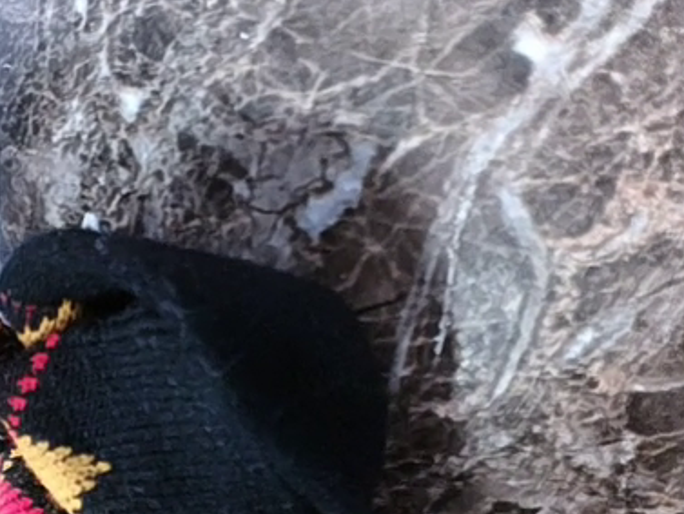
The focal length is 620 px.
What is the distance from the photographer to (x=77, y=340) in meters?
0.075

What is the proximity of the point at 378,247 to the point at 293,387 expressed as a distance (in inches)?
0.80

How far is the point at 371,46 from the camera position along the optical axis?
7.2cm

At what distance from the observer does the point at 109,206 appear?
0.098 m

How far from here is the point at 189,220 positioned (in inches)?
3.58

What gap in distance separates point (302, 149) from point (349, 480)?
4.2 centimetres

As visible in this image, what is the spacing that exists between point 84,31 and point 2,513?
82 millimetres

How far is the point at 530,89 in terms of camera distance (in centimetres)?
6.5

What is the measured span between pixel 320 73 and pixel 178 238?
3.4 cm

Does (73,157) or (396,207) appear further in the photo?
(73,157)

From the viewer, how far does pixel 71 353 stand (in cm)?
7.5

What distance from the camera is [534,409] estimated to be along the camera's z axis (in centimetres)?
7.3

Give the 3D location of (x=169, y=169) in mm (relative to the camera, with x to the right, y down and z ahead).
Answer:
(-26, -13, 90)

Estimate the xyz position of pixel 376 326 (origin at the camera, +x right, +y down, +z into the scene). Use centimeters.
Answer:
(0.5, 0.9, 8.1)

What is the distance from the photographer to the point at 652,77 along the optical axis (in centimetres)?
5.9

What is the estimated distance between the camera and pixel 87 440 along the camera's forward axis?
0.240ft

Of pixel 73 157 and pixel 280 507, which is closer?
pixel 280 507

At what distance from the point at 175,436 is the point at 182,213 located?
35 mm

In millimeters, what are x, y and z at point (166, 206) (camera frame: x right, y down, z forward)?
(-27, -8, 92)

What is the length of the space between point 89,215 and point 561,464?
8.4 centimetres
